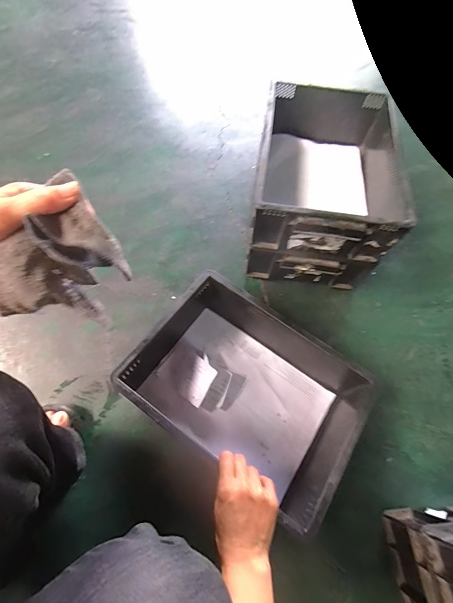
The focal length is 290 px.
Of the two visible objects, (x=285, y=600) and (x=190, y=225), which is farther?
(x=190, y=225)

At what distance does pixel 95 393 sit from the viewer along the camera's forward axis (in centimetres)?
54.4

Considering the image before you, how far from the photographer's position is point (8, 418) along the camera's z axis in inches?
7.48

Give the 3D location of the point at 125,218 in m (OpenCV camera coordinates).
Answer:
(-0.251, -0.206, 0.730)

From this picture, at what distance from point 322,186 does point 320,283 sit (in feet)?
0.733

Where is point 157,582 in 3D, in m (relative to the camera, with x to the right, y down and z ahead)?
(-0.039, 0.160, 0.166)

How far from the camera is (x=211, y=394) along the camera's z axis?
525 mm

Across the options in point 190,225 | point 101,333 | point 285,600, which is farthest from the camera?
point 190,225

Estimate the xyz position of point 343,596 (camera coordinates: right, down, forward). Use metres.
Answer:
(0.174, 0.439, 0.437)

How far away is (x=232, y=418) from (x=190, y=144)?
759 mm

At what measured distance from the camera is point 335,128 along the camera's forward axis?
2.243 ft

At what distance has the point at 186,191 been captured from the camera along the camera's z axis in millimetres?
772

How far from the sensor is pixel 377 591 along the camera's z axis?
17.05 inches

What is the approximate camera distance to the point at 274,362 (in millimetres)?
570

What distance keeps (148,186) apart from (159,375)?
1.655ft

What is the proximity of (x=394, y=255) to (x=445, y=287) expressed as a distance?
0.130 meters

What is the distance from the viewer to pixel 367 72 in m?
2.110

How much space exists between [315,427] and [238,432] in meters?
0.138

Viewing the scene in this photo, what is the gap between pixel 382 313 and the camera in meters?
0.640

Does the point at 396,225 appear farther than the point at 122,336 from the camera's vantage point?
No

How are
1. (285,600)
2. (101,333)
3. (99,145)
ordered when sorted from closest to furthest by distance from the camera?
(285,600)
(101,333)
(99,145)

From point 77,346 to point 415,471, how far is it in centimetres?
66.1

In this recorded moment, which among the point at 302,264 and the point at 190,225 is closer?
the point at 302,264
